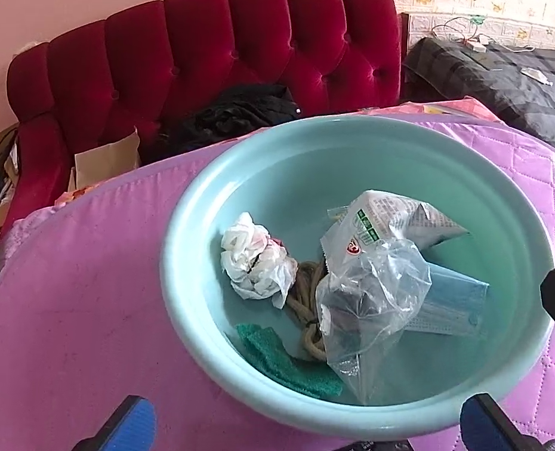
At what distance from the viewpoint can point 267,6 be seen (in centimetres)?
96.8

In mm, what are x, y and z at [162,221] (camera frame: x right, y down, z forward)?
(-125, -7, 385)

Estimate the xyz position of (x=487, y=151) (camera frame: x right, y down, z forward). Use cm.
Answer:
(26.8, -10.7, 41.9)

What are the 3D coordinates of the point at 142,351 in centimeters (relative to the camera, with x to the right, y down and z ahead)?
(-11.6, 10.2, 28.3)

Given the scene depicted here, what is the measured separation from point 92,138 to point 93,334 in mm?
880

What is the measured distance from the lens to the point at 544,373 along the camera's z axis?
22.5cm

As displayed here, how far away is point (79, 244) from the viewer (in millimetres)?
374

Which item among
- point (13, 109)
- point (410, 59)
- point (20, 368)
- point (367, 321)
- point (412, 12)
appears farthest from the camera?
point (410, 59)

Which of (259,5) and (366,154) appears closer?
(366,154)

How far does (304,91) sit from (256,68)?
6.60 inches

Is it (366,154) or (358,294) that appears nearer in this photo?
(358,294)

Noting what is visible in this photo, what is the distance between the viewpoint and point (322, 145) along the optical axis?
329 mm

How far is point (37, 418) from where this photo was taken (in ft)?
0.79

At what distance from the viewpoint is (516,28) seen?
125.8cm

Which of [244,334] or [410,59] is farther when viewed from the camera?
[410,59]

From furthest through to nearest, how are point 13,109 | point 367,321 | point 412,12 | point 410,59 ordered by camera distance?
point 410,59 → point 412,12 → point 13,109 → point 367,321

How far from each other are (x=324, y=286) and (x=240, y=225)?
0.274 ft

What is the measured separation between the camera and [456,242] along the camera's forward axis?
30.0 centimetres

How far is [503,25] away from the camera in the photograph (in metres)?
1.25

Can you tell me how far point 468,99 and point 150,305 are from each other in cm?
60.0

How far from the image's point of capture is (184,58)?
0.98m

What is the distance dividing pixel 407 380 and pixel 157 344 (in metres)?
0.20

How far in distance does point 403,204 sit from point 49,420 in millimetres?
345
